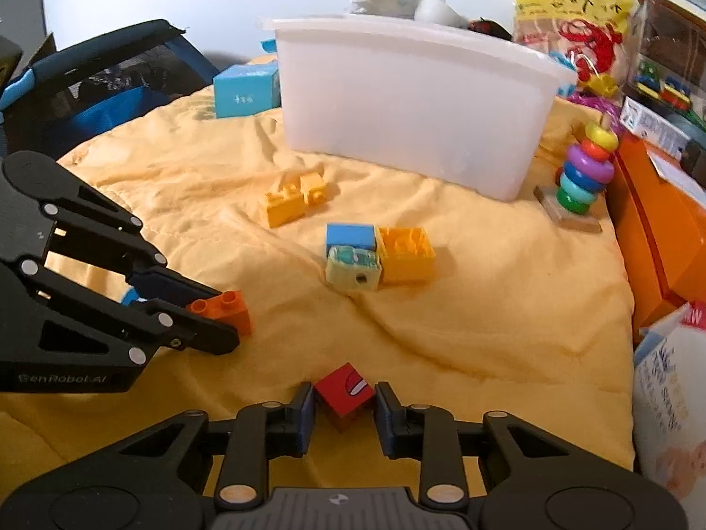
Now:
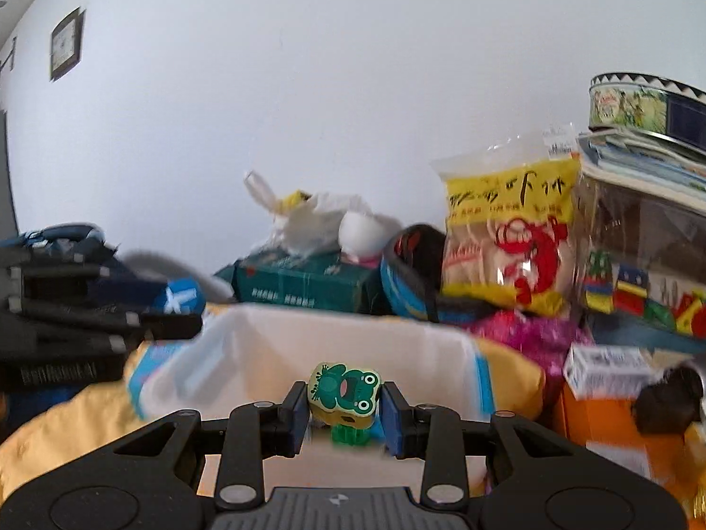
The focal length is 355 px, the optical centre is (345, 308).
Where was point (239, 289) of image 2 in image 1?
hidden
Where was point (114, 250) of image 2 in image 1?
[182, 31]
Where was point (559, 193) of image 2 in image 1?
[616, 13]
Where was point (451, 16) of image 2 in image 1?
out of view
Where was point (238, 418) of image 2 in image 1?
on the gripper
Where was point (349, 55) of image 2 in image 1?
out of view
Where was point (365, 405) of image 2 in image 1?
moved
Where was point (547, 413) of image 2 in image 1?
hidden
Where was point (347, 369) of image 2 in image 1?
moved
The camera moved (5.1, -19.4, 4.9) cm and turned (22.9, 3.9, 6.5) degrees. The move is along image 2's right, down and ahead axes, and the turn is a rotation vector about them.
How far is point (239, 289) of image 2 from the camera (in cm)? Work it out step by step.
Same point in image 1: hidden, so can't triangulate
Depth by eye ≈ 64.1 cm
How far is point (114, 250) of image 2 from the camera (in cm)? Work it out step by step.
Same point in image 1: (182, 31)
Lens distortion: too large to triangulate
Depth by eye ≈ 67.7 cm
